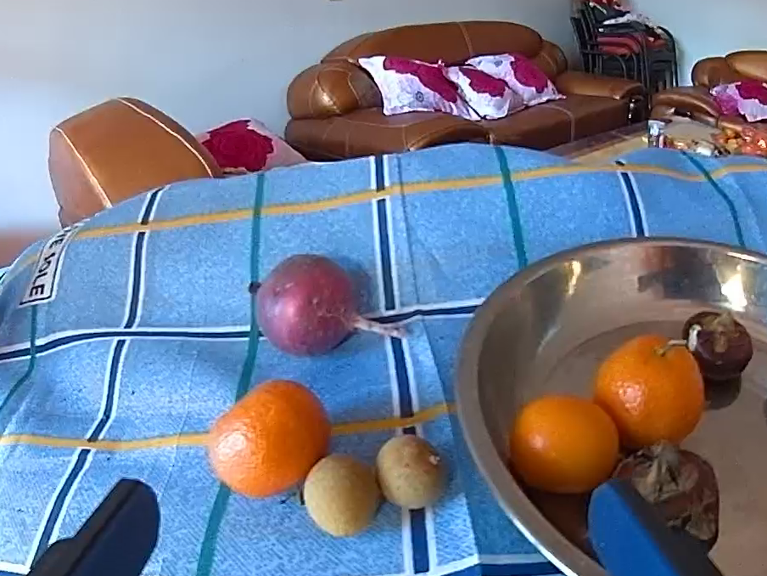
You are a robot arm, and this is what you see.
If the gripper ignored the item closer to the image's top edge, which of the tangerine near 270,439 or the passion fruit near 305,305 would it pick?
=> The tangerine
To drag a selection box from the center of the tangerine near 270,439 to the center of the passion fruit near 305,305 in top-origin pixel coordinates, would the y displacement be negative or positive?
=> Negative
